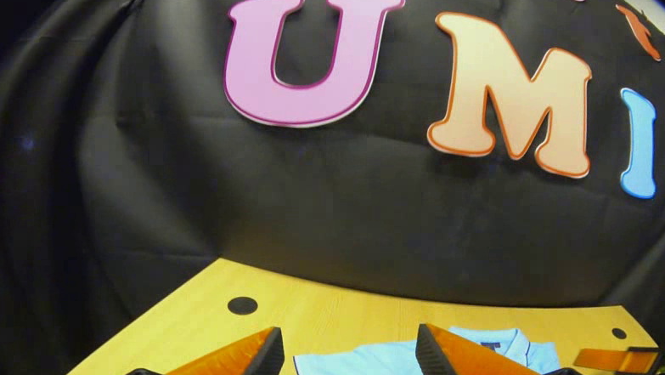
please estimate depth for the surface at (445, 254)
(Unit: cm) 41.7 cm
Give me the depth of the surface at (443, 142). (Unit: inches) 14.7 in
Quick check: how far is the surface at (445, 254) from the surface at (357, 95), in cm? 32.4 cm
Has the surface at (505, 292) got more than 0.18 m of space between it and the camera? yes
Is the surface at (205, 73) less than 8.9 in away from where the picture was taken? no
